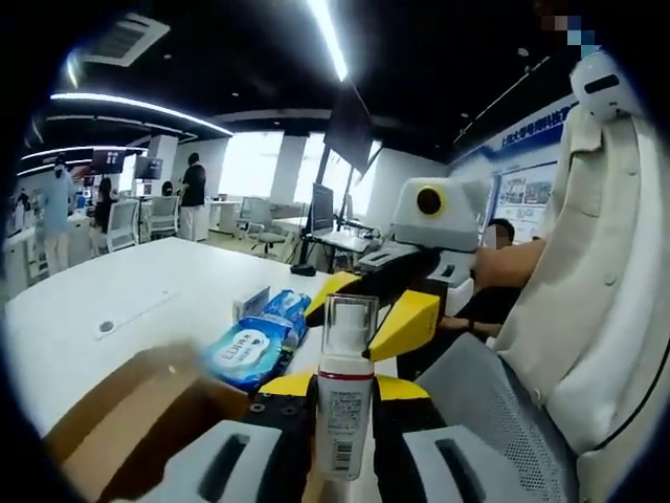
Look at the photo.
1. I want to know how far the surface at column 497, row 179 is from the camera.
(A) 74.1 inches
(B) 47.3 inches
(A) 74.1 inches
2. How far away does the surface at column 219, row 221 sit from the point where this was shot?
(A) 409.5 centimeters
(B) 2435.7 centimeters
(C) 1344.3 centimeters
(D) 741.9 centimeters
(A) 409.5 centimeters
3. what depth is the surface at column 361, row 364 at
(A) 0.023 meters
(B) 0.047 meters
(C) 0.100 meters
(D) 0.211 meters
(C) 0.100 meters
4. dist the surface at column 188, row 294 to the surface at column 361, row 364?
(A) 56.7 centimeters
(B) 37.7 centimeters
(A) 56.7 centimeters
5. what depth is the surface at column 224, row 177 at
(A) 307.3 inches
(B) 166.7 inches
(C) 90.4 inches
(B) 166.7 inches
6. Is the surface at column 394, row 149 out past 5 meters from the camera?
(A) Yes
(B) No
(B) No
